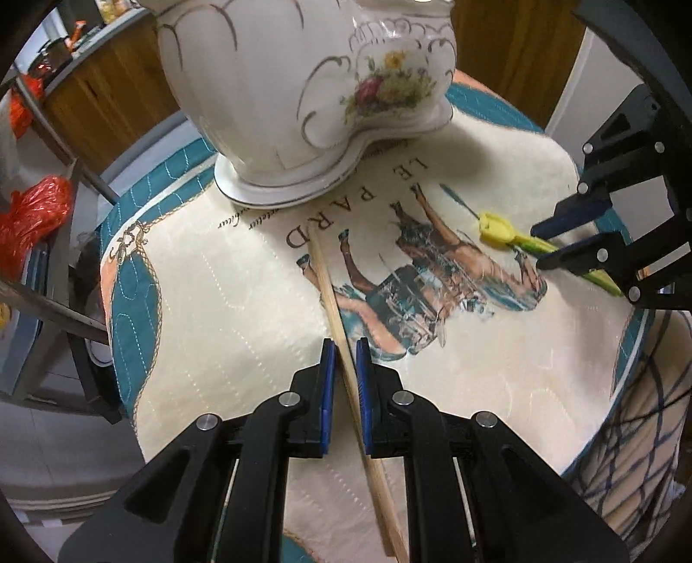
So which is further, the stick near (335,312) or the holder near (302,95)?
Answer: The stick
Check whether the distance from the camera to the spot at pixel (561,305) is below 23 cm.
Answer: Yep
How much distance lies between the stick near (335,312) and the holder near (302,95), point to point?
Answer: 10.1 cm
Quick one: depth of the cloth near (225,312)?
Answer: 13.8 cm
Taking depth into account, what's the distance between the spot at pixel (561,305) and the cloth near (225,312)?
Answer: 20.1 cm
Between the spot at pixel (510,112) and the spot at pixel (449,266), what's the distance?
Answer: 21.1 cm
